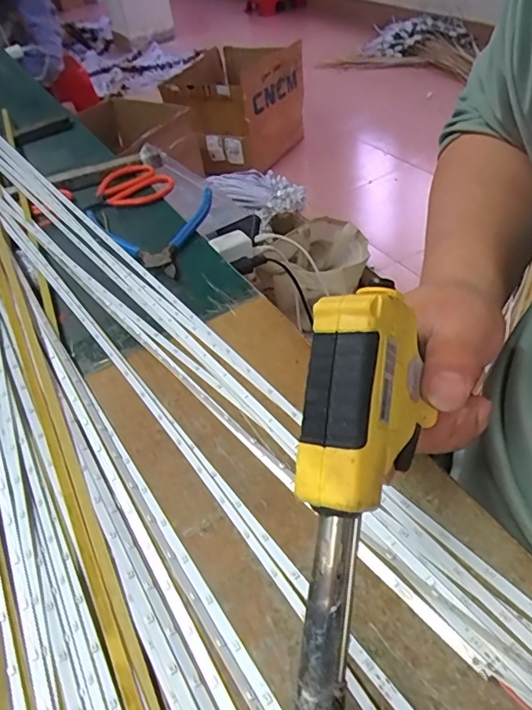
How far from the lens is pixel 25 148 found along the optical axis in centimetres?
67.4

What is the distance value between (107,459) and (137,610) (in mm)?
94

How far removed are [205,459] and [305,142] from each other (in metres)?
2.24

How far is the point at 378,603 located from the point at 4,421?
249 mm

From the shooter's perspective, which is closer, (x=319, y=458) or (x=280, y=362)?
(x=319, y=458)

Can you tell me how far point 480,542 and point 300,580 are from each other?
0.306ft

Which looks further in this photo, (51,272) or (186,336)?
(51,272)

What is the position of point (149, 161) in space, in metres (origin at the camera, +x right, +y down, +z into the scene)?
(-0.133, -0.221, 0.591)

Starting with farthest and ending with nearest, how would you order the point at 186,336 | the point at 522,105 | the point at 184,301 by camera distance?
the point at 184,301 → the point at 186,336 → the point at 522,105

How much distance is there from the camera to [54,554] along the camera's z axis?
0.27 meters

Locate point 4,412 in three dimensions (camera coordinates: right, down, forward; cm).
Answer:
(-17.2, 3.8, 33.9)

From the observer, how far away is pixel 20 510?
0.28 meters

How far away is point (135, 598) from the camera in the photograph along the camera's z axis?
253 millimetres

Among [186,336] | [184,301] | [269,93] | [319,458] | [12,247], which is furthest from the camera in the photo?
[269,93]

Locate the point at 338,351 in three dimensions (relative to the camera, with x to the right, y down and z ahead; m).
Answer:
(0.027, -0.001, 0.194)

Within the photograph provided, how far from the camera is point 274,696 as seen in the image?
0.22 metres

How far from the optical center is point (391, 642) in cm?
23.4

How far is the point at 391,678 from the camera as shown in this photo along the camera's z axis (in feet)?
0.73

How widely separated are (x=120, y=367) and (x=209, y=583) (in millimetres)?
168

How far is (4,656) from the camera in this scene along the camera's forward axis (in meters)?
0.23

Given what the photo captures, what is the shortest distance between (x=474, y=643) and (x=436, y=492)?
2.95 inches

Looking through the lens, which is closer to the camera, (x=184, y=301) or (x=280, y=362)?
(x=280, y=362)

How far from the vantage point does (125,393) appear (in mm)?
357
